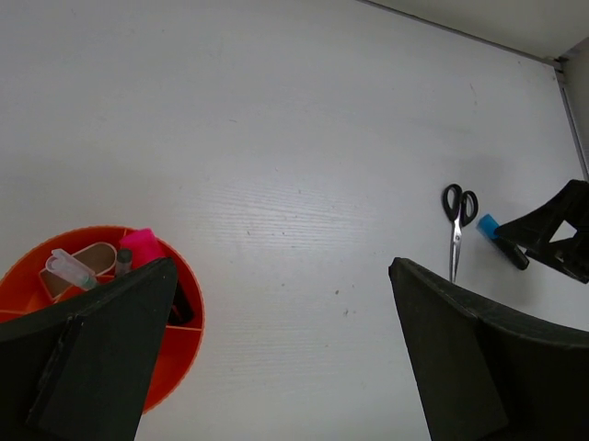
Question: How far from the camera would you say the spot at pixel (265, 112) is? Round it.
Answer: In camera coordinates, the spot at pixel (265, 112) has a depth of 47 cm.

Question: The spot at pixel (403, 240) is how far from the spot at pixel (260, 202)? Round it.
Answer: The 3D distance between the spot at pixel (260, 202) and the spot at pixel (403, 240) comes to 21 cm.

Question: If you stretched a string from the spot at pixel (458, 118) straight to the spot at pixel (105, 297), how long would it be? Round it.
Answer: As the crow flies, the spot at pixel (458, 118) to the spot at pixel (105, 297) is 64 cm.

